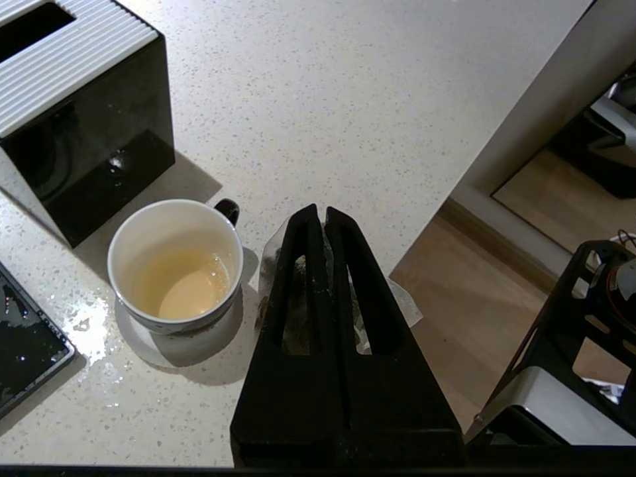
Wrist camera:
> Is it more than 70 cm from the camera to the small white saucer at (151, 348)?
No
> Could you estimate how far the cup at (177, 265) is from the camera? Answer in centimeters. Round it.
It's 34 cm away.
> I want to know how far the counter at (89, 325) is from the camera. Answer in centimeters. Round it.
34 cm, roughly.
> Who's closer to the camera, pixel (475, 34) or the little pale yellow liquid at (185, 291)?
The little pale yellow liquid at (185, 291) is closer to the camera.
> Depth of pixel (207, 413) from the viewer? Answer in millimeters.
The depth is 338 mm.
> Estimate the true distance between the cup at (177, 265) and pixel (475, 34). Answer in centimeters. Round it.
Best guess: 52 cm.
